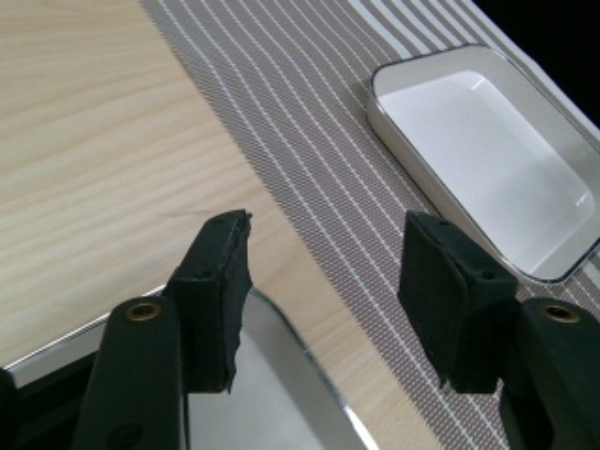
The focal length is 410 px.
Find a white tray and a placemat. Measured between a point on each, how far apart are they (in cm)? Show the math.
White tray: at (514, 177), depth: about 26.3 cm
Placemat: at (282, 57), depth: about 24.2 cm
Gap in the image plane: about 16.5 cm
Depth gap = 26.3 - 24.2 = 2.1 cm
Straight-line distance = sqrt(gap in the image plane^2 + depth gap^2) = sqrt(16.5^2 + 2.1^2) = 16.6 cm
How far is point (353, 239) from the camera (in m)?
0.20
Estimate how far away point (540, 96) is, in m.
0.30
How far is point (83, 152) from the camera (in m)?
0.17
